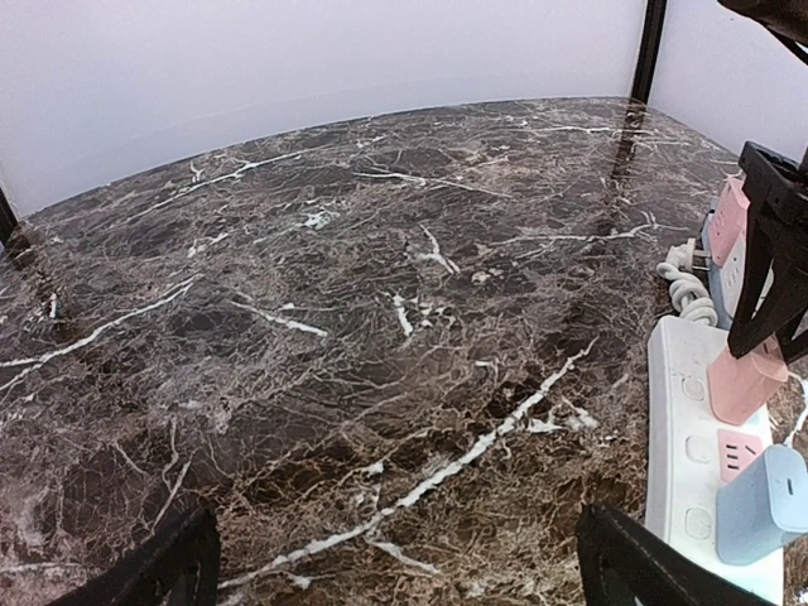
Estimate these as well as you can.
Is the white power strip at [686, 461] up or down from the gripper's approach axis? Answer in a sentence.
You'd move down.
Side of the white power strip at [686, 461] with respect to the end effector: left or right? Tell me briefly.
Right, I think.
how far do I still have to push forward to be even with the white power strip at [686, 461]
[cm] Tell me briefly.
Something like 6.7 centimetres.
